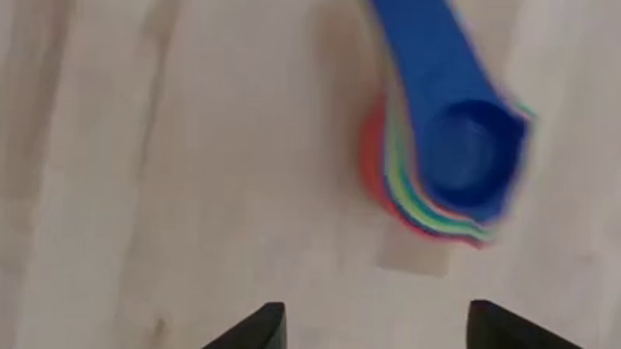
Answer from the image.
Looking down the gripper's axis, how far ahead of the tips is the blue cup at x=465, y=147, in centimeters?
around 13.2 cm
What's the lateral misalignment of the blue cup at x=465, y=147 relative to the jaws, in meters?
0.053 m to the right
